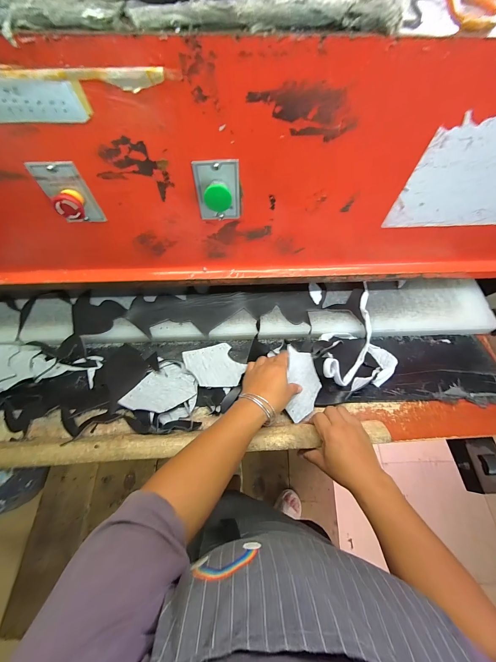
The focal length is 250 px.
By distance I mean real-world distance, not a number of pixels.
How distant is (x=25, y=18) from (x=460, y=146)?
0.480m

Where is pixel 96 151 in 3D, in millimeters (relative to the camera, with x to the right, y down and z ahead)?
(-187, -223, 310)

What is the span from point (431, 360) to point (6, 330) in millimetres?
900

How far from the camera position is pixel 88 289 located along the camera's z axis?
0.552 m

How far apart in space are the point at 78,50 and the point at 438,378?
0.703 meters

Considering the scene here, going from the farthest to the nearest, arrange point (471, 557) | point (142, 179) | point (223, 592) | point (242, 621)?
point (471, 557)
point (142, 179)
point (223, 592)
point (242, 621)

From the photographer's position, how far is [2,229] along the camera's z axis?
0.550m

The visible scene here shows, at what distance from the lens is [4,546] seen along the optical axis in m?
1.030

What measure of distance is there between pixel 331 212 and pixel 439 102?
0.161 metres

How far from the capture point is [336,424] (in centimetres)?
39.5

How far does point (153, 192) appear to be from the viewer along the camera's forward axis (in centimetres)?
36.4

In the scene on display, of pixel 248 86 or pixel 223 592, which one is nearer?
pixel 223 592

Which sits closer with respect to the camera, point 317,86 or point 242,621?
point 242,621

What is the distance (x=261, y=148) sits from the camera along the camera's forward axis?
0.315 metres

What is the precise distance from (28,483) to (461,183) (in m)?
1.656

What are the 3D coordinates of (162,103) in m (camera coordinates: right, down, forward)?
(-0.092, -0.246, 0.270)

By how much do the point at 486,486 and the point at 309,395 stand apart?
1.213ft

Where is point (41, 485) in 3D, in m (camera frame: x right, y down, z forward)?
(-0.925, 0.692, 1.118)

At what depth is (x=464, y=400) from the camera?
486mm

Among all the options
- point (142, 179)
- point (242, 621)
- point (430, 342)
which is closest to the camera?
point (242, 621)

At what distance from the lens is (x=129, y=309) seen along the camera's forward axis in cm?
54.2

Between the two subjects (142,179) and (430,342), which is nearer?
(142,179)

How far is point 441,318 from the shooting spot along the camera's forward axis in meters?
0.549
